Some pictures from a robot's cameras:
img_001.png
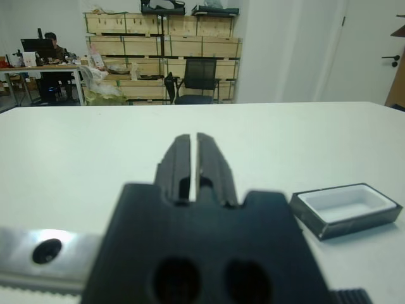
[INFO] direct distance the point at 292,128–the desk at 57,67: 2.90 metres
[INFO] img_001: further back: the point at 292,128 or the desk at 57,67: the desk at 57,67
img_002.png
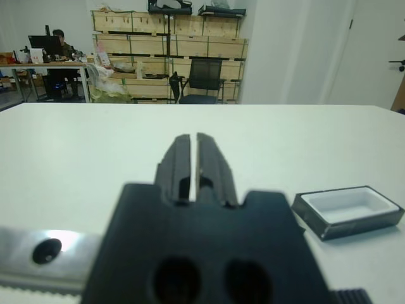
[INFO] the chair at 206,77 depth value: 2.38 metres
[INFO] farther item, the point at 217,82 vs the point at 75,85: the point at 75,85
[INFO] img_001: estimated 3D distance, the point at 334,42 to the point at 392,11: 0.73 metres
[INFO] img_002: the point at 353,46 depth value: 2.12 metres
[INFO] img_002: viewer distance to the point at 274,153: 0.35 metres
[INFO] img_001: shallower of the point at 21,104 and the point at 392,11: the point at 392,11
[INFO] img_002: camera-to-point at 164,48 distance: 2.56 metres
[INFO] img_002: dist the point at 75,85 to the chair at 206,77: 2.25 metres
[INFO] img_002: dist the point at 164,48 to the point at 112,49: 0.70 metres
